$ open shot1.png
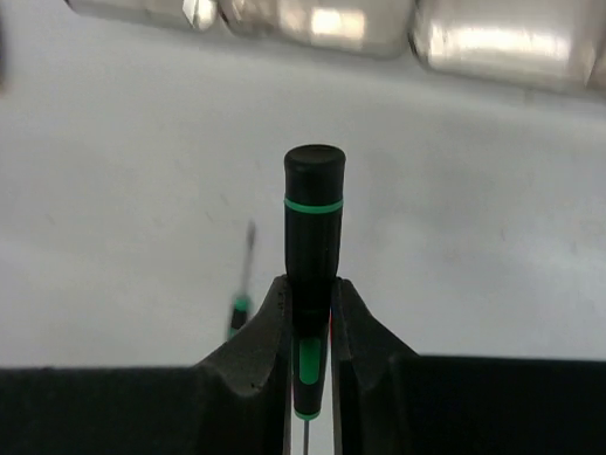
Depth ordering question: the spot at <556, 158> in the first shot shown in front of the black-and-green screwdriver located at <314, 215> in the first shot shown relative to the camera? No
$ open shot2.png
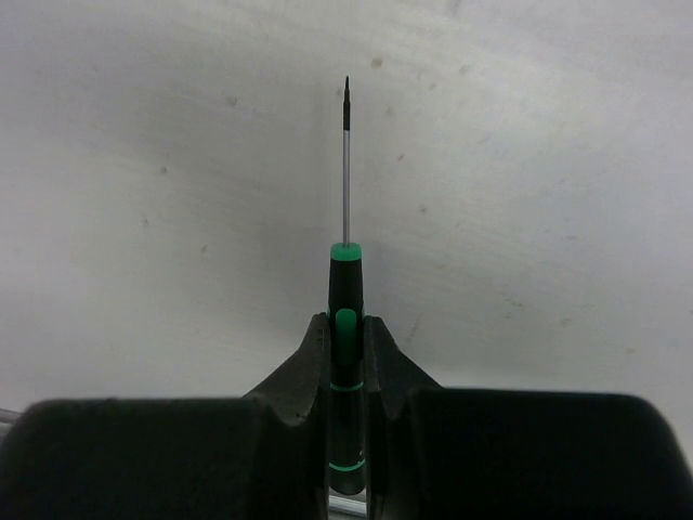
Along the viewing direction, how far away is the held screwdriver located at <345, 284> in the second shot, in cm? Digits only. 13.6
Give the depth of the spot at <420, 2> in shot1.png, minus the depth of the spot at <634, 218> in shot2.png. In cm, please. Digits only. 7.2
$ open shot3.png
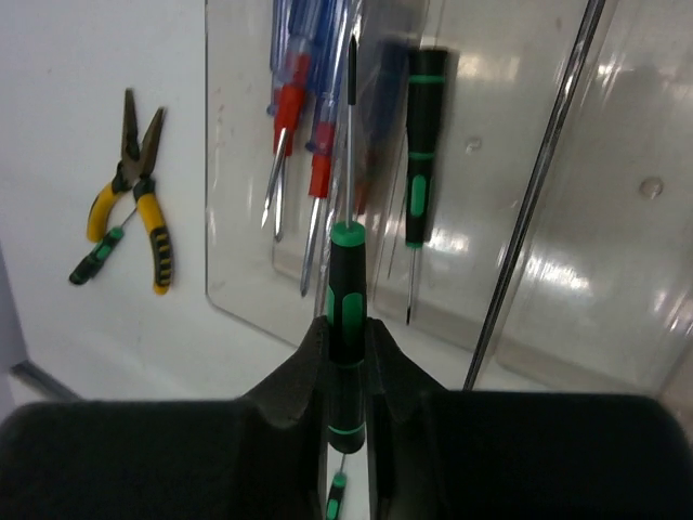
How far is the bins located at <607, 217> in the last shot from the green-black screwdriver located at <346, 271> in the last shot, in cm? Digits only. 13.2
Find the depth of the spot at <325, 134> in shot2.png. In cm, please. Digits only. 14.7
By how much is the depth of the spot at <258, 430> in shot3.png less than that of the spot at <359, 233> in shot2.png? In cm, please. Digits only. 11.7
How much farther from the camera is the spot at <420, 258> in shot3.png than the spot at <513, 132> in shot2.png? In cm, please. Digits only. 9.7
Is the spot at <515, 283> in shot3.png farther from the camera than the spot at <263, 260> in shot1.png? No
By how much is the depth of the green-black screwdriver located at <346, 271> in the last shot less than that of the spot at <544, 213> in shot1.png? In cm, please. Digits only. 10.0
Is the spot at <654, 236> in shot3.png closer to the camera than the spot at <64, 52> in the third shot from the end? Yes
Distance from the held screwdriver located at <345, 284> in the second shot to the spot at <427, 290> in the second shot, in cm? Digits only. 4.4
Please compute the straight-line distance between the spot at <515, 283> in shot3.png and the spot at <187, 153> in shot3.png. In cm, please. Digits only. 24.1
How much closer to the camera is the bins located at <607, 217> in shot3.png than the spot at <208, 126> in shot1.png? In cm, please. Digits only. 9.0
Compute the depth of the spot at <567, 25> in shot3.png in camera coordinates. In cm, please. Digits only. 17.6
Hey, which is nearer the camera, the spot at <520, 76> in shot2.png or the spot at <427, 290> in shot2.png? spot at <520, 76> in shot2.png
